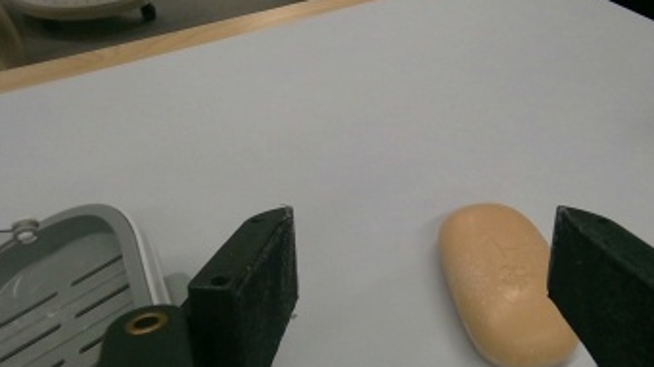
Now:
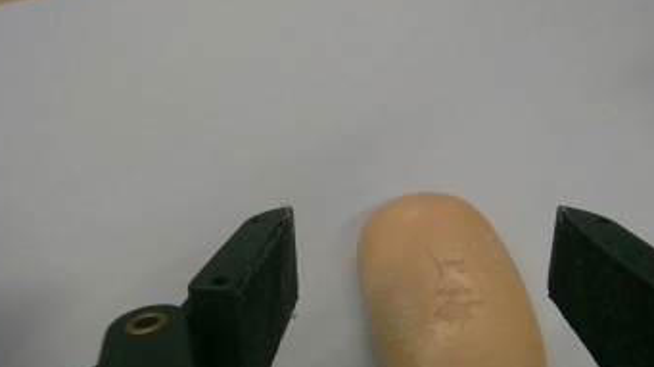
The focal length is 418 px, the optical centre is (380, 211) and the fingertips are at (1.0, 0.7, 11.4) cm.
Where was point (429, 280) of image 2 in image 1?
[495, 259]
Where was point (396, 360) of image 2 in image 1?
[475, 310]
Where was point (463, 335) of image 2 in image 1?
[522, 294]
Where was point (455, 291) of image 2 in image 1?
[514, 266]
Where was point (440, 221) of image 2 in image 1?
[500, 222]
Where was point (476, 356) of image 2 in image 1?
[532, 309]
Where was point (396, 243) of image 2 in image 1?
[469, 235]
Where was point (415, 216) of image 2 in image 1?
[481, 218]
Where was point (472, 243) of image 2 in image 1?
[524, 236]
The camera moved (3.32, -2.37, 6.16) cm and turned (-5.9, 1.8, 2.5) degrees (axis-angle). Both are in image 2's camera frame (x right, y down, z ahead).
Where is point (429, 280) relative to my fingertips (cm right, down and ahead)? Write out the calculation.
Match in image 1: (495, 259)
Lens distortion: small
Corrected for the turn = (495, 259) rotated by (5.9, -1.8, -2.5) degrees = (481, 211)
Shift in y = 211 - 280 = -69 px
Pixels from centre = 211 - 211 = 0 px
Depth = (focal length · move down - pixels from centre · move ahead) / shift = (418 · (-2.37) - 0 · 6.16) / (-69) = (-990.66 - 0) / (-69) = -990.66 / (-69) = 14.4 cm
Right of the camera = (x - centre x) · depth / focal length = (429 - 380) · 14.4 / 418 = 1.7 cm
Down from the camera = (y - centre y) · depth / focal length = (280 - 211) · 14.4 / 418 = 2.4 cm
Offset = (right, down, depth) - fingertips = (1.7, 2.4, 14.4) - (1.0, 0.7, 11.4) = (0.7, 1.7, 3.0) cm
Would closing now pinch that exact spot? no
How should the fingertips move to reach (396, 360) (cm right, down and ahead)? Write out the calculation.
Match in image 1: (475, 310)
Lens distortion: small
Corrected for the turn = (475, 310) rotated by (5.9, -1.8, -2.5) degrees = (463, 261)
Shift in y = 261 - 360 = -99 px
Pixels from centre = 261 - 211 = 50 px
Depth = (focal length · move down - pixels from centre · move ahead) / shift = (418 · (-2.37) - 50 · 6.16) / (-99) = (-990.66 - 308) / (-99) = -1298.66 / (-99) = 13.1 cm
Right of the camera = (x - centre x) · depth / focal length = (396 - 380) · 13.1 / 418 = 0.5 cm
Down from the camera = (y - centre y) · depth / focal length = (360 - 211) · 13.1 / 418 = 4.7 cm
Offset = (right, down, depth) - fingertips = (0.5, 4.7, 13.1) - (1.0, 0.7, 11.4) = (-0.5, 4.0, 1.7) cm
Would closing now pinch that exact spot? no
